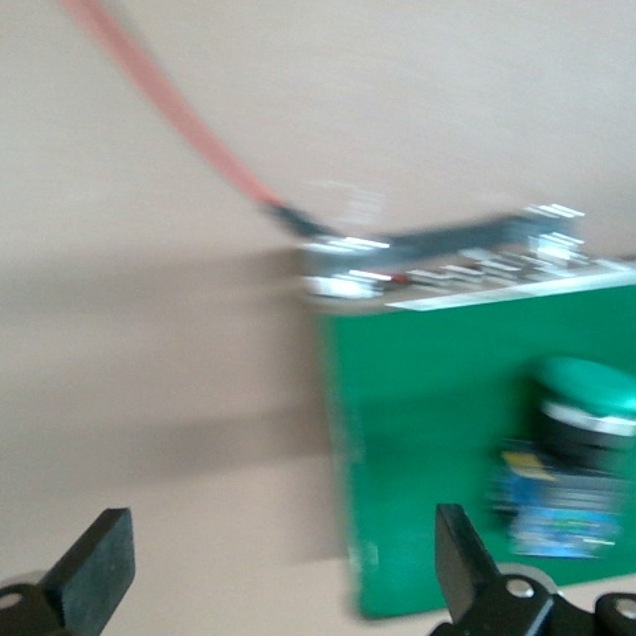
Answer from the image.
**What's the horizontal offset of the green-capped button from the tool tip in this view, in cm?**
11.9 to the right

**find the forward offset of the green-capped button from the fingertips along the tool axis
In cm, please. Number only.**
4.1

